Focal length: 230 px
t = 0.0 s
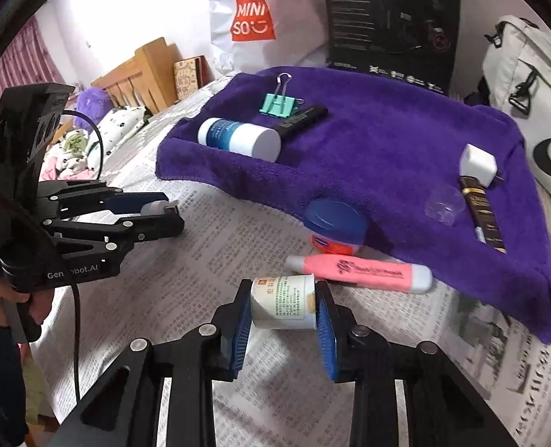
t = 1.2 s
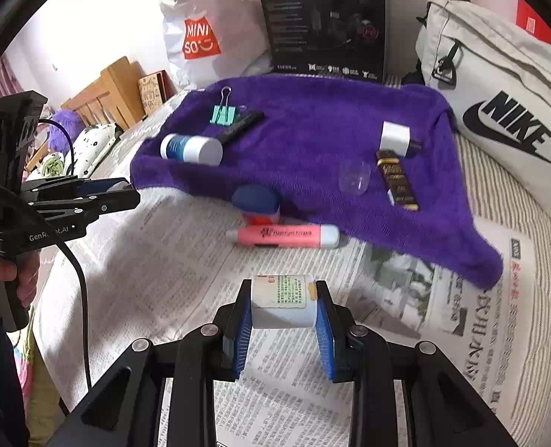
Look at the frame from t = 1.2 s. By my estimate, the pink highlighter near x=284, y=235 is 17.1 cm from the camera.
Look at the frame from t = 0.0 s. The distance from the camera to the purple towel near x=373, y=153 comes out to 18.4 cm.
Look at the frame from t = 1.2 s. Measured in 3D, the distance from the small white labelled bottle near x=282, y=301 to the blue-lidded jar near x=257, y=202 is 8.7 cm.
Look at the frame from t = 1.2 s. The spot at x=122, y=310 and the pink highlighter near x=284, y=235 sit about 16.4 cm from each other.
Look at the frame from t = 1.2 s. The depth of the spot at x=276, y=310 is 9.7 cm.
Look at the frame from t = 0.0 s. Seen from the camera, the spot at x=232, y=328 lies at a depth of 7.8 cm.
